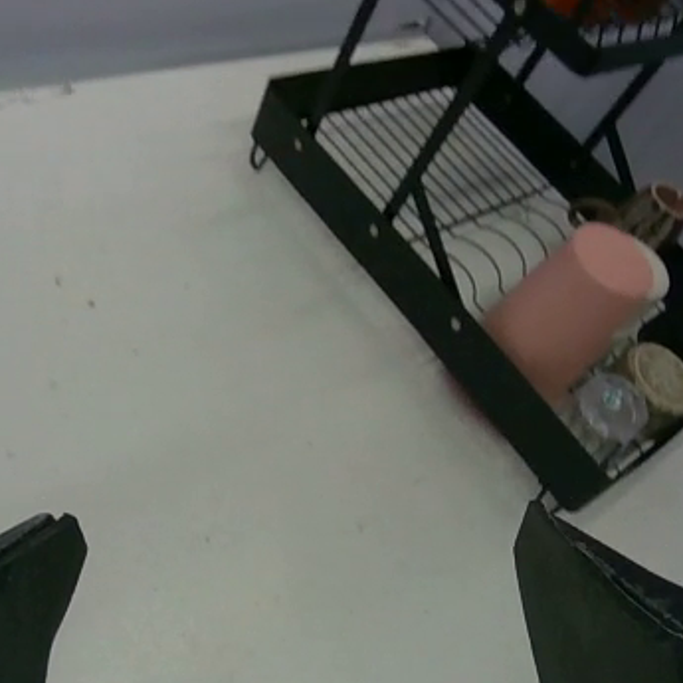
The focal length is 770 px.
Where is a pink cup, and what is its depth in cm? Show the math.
Location: (557, 321)
Endpoints: (518, 365), (639, 244)
Span in the image = sqrt((639 - 518)^2 + (365 - 244)^2) = 171 px
True span: about 11.0 cm
Depth = focal length * true span / span in the image = 770 * 11.0 / 171 = 49.5 cm
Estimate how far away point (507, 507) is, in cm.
55.4
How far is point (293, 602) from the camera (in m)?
0.459
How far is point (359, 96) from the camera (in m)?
0.692
